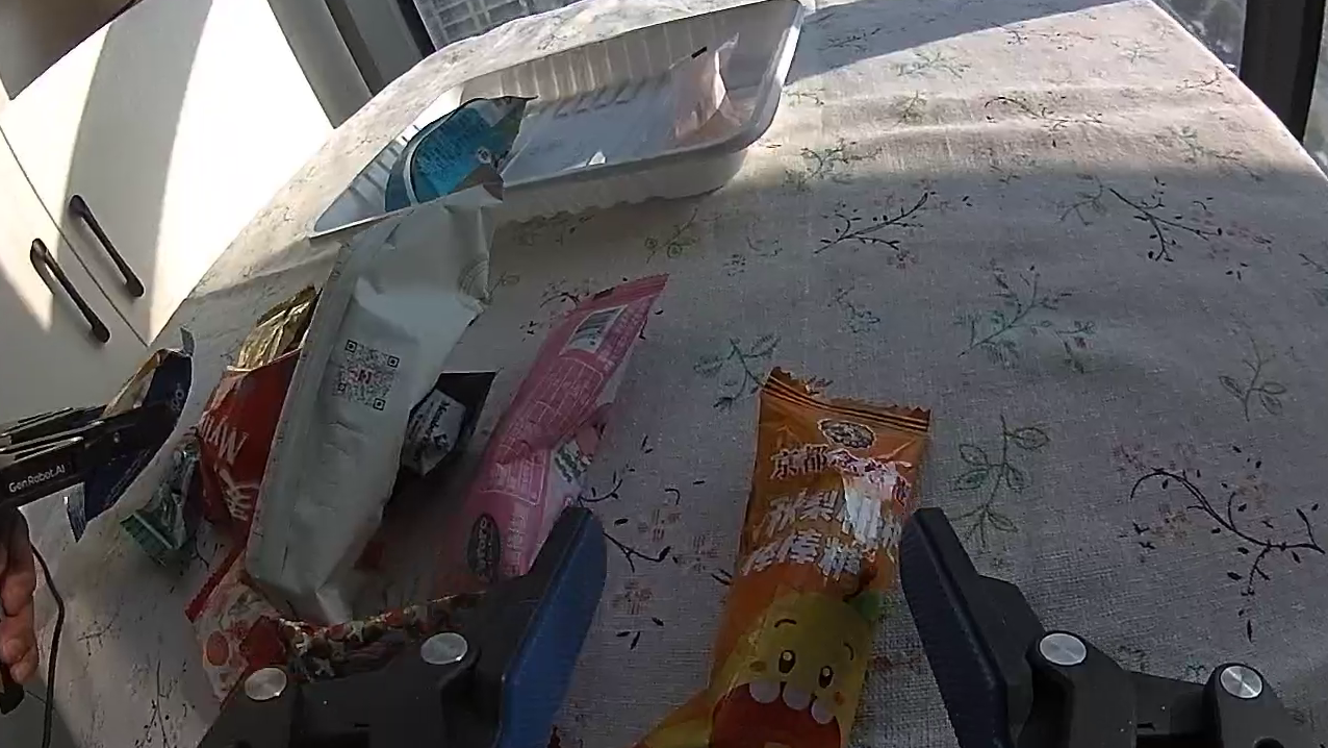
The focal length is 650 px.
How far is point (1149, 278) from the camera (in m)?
0.18
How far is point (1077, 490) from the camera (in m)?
0.14
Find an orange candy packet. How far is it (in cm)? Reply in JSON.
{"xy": [801, 628], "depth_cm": 11.1}
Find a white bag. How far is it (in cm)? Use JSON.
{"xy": [374, 399], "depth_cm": 15.0}
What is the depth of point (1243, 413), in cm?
13.6
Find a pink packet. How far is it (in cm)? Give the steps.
Pixel: (561, 440)
Edges: (510, 402), (598, 438)
Size in the image = √((598 - 510)² + (438 - 402)²) = 95 px
Real size ≈ 2.7 cm
Depth = focal length × real size / size in the image = 650 × 2.7 / 95 = 18.5 cm
